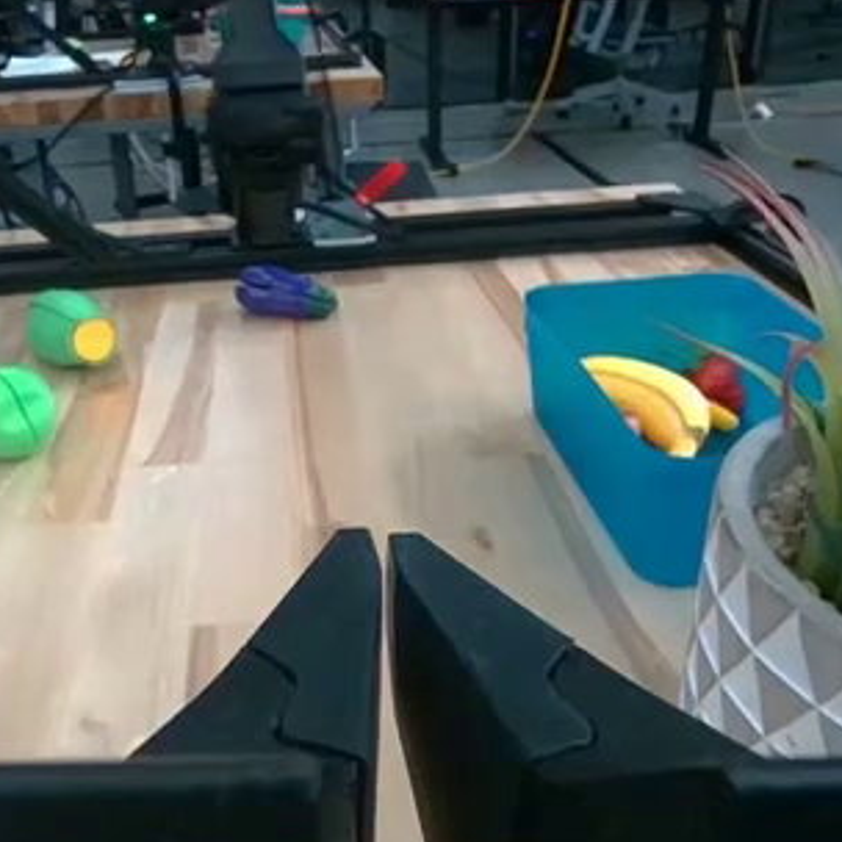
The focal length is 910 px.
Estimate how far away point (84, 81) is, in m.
1.783
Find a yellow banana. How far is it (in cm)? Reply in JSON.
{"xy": [643, 389], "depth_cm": 46.1}
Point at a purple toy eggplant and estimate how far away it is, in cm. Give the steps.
Position in the image: (275, 292)
Edges: (236, 292), (330, 292)
Span in the image = 330 − 236 = 94 px
Physical span ≈ 6.9 cm
Distance from the camera = focal length × physical span / span in the image = 910 × 6.9 / 94 = 66.8 cm
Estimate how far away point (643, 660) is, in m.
0.336
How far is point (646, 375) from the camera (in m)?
0.466
